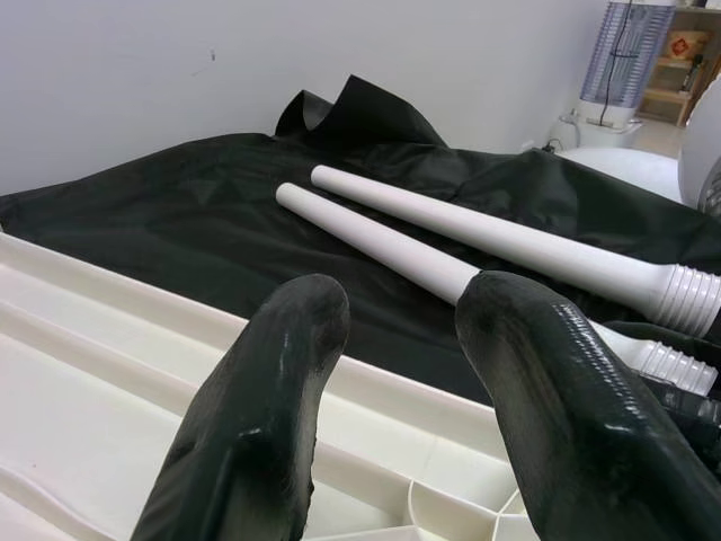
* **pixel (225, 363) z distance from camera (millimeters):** 69
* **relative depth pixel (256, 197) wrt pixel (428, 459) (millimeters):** 291
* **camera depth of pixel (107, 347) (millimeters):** 291
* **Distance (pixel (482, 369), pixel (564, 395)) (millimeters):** 28
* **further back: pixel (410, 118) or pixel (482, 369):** pixel (410, 118)
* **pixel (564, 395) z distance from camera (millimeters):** 60
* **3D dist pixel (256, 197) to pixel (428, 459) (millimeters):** 378
